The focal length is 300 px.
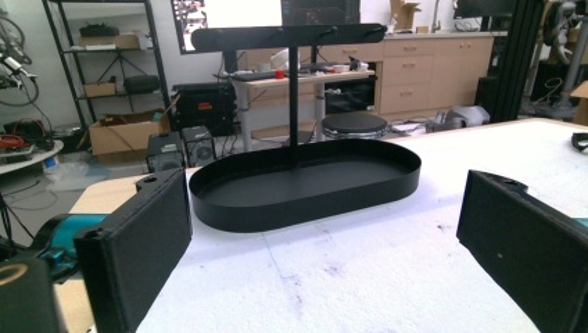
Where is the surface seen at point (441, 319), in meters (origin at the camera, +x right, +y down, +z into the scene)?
(0.101, 0.105, 0.204)

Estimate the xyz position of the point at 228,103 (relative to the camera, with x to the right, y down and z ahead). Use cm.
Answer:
(-60.5, -57.8, 275.0)

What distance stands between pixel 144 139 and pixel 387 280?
2.512m

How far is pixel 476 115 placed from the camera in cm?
236.1

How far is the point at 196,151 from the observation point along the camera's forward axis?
174.0cm

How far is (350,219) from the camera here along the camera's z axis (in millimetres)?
323

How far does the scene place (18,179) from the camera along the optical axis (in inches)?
85.92

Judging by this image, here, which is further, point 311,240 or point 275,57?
point 275,57

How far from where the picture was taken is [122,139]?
2363mm

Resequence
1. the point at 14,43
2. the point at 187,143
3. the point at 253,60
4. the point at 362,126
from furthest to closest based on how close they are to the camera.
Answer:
the point at 14,43 > the point at 253,60 > the point at 187,143 > the point at 362,126

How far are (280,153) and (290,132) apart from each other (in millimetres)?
35

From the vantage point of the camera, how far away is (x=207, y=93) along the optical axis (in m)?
2.708

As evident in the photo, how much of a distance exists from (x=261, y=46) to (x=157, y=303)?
0.938 feet

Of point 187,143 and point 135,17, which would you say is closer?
point 187,143

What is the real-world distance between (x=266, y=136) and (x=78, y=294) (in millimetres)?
2363

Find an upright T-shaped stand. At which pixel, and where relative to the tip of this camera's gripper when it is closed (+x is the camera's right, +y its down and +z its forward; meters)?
(291, 97), offset (-0.013, -0.102, 0.299)

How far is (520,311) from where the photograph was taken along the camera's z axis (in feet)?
0.682

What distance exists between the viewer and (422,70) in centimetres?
295.5
